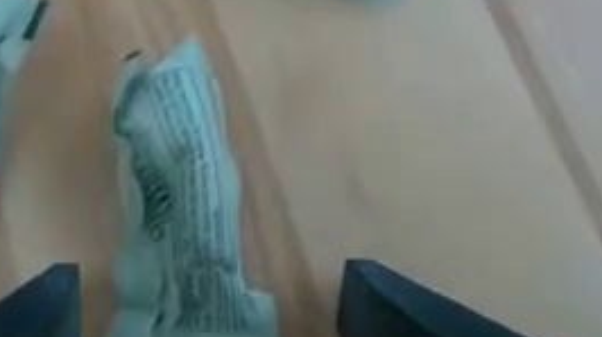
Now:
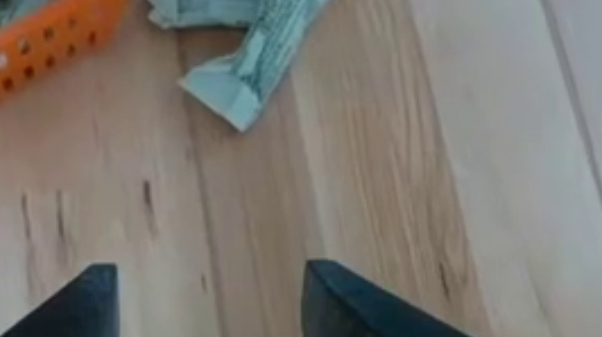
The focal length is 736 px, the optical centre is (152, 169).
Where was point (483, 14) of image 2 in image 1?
[359, 18]
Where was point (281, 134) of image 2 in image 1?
out of view
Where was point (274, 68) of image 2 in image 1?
out of view
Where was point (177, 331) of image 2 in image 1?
out of view
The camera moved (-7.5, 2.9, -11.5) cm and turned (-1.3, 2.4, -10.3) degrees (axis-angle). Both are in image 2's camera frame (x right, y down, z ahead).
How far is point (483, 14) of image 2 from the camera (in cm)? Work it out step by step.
Same point in image 1: (359, 18)
Lens distortion: small
Corrected for the turn = (359, 18) rotated by (1.3, -2.4, 10.3) degrees = (352, 39)
Parallax in x = 352 - 483 = -131 px
Pixels from centre = 352 - 152 = 200 px
Depth = (focal length * move right - pixels from centre * move ahead) / parallax = (736 * (-7.5) - 200 * (-11.5)) / (-131) = (-5520 - (-2300)) / (-131) = -3220 / (-131) = 24.6 cm
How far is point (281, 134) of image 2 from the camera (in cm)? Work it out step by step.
Same point in image 1: out of view, so can't triangulate
Estimated depth: about 22.8 cm
